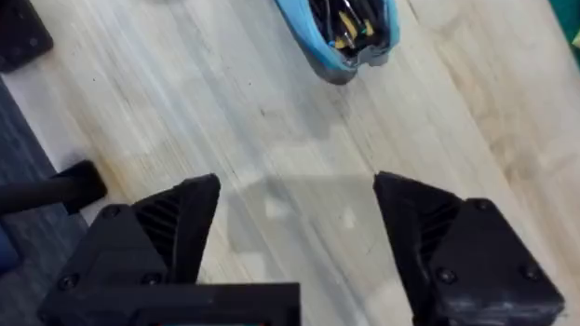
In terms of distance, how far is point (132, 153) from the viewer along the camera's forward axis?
1.280ft

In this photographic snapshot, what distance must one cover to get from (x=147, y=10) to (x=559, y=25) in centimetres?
47.6

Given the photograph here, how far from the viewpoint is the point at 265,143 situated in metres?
0.391

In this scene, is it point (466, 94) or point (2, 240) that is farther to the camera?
point (2, 240)

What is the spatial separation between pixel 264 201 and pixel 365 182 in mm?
118

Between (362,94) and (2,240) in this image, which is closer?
(362,94)

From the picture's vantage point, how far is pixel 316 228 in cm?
39.4

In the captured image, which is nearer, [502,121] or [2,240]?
[502,121]

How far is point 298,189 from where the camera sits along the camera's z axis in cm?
39.3

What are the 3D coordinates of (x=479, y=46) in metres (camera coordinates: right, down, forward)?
(0.220, -0.136, 0.389)

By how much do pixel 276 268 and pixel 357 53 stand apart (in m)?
0.256

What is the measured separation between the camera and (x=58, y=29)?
38.5 cm

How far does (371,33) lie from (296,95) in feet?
0.343

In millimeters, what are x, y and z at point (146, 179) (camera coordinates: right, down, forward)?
(-164, 19, 391)

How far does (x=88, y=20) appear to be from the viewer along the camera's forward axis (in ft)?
1.264

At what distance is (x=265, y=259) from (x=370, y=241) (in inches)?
4.85

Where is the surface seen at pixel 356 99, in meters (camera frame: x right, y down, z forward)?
(0.076, -0.074, 0.390)

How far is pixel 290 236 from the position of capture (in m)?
0.394

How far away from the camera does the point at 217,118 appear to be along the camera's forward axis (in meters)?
0.390

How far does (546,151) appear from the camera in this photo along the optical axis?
393mm

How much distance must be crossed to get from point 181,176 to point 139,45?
6.16 inches
